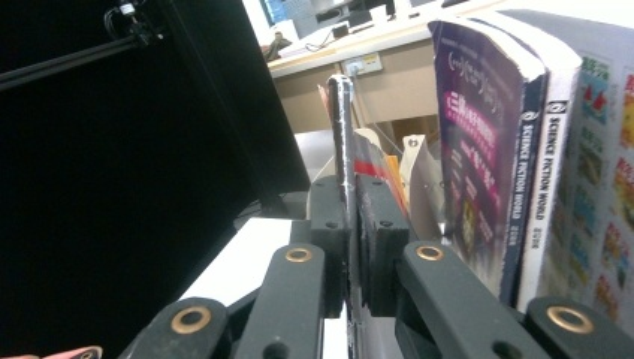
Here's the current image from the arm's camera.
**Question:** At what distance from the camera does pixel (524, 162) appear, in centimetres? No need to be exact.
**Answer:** Roughly 13 centimetres

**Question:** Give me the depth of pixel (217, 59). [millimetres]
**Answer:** Roughly 1345 millimetres

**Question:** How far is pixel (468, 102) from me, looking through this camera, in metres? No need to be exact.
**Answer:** Roughly 0.23 metres

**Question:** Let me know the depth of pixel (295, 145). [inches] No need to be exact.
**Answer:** Roughly 58 inches

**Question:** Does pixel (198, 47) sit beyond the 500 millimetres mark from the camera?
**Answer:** Yes

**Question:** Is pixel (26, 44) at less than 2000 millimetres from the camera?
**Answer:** Yes

